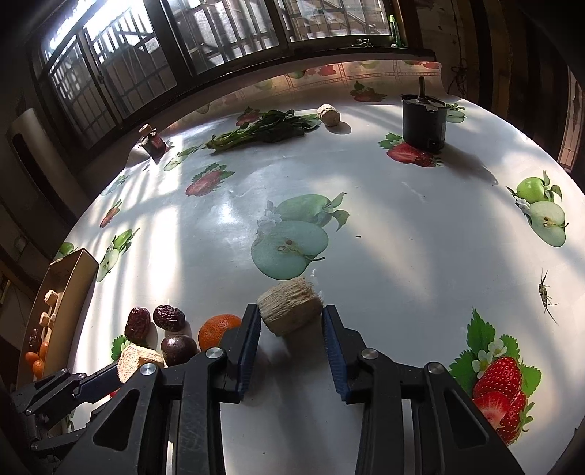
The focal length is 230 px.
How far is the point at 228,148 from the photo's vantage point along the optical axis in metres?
0.342

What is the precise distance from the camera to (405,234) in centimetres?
15.0

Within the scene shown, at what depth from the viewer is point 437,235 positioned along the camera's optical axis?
14.2cm

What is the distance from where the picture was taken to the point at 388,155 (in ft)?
0.719

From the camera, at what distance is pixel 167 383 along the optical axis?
0.198 ft

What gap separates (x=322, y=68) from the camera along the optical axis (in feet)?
1.200

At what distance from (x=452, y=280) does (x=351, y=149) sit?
0.190m

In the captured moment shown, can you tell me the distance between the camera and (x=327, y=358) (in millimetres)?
114

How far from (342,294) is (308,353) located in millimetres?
42

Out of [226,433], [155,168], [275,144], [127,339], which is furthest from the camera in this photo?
[155,168]

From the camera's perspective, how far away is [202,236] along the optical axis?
20.8cm

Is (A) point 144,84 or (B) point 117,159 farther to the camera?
(B) point 117,159

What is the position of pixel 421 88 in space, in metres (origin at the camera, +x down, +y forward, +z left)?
(-0.197, 0.179, -0.159)

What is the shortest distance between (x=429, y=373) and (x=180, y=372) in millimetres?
90

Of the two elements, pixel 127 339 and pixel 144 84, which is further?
pixel 144 84

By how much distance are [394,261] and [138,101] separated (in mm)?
1882

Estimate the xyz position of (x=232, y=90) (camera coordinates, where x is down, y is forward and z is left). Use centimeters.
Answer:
(-85.7, 92.9, 29.8)
